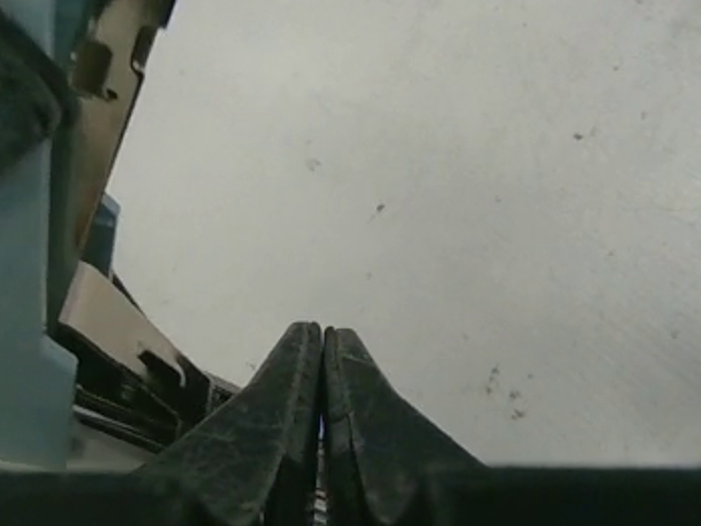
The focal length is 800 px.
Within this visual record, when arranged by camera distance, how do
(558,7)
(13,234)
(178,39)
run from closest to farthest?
(13,234) < (558,7) < (178,39)

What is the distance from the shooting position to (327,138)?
39.5 cm

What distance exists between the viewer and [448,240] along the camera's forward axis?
13.24 inches

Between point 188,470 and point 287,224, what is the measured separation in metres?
0.327

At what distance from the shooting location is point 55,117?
6.2cm

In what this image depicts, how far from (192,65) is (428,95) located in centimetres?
19.1

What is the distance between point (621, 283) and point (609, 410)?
4.5 cm

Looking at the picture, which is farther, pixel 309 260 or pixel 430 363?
pixel 309 260

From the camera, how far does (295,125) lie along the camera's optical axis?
1.354 feet

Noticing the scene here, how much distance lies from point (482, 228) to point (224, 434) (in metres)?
0.246

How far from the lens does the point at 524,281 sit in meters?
0.309

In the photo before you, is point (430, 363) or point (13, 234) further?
point (430, 363)

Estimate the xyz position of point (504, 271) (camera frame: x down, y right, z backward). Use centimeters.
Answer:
(0.3, 6.1, -31.6)

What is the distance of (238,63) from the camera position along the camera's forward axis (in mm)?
454

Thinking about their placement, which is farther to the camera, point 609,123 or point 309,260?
point 309,260

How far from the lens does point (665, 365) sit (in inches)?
10.56

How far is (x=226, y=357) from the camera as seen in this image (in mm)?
419

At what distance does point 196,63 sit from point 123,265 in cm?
13.4

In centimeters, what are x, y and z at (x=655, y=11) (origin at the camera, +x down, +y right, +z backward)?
(-9.3, 11.2, -29.1)

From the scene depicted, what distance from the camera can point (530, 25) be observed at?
0.326 meters

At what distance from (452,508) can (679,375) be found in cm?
25.4

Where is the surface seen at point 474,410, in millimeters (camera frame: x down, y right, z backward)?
(58, 49, -315)

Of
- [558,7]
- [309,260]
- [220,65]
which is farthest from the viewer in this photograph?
[220,65]
